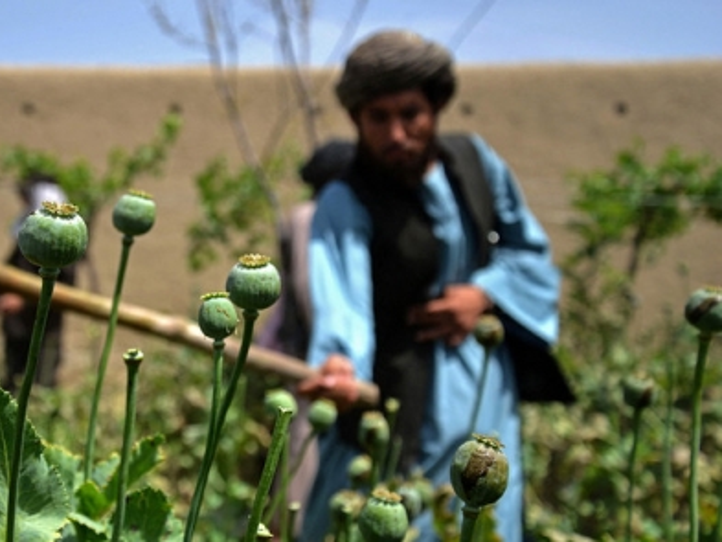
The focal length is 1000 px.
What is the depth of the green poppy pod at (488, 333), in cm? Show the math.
Edges: (488, 314), (488, 348)
Physical size ≈ 2.9 cm
Apparent size = 348 - 314 = 34 px
Depth = focal length * physical size / apparent size = 1000 * 2.9 / 34 = 85.3 cm
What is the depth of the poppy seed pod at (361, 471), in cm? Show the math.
Edges: (360, 453), (360, 488)
Physical size ≈ 2.8 cm
Apparent size = 488 - 453 = 35 px
Depth = focal length * physical size / apparent size = 1000 * 2.8 / 35 = 80.0 cm
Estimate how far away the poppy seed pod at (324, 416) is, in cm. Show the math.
Edges: (322, 398), (322, 433)
Physical size ≈ 2.8 cm
Apparent size = 433 - 398 = 35 px
Depth = focal length * physical size / apparent size = 1000 * 2.8 / 35 = 80.0 cm
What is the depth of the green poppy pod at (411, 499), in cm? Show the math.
Edges: (403, 482), (418, 515)
Physical size ≈ 2.6 cm
Apparent size = sqrt((418 - 403)^2 + (515 - 482)^2) = 36 px
Depth = focal length * physical size / apparent size = 1000 * 2.6 / 36 = 72.2 cm
